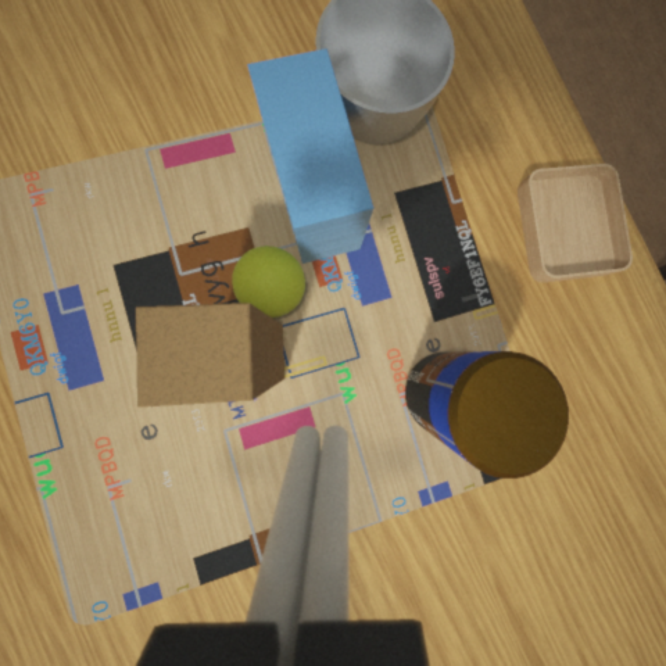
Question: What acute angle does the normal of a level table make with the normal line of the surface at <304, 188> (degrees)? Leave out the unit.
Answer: 0

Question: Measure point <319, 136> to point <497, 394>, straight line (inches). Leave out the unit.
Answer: 7.7

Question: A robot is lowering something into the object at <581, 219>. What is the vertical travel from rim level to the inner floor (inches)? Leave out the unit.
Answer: 0.6

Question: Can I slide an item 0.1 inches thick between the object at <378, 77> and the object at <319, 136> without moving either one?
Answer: yes

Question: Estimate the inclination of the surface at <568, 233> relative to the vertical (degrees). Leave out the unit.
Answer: 90

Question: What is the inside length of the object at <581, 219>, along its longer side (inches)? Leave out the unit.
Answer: 3.8

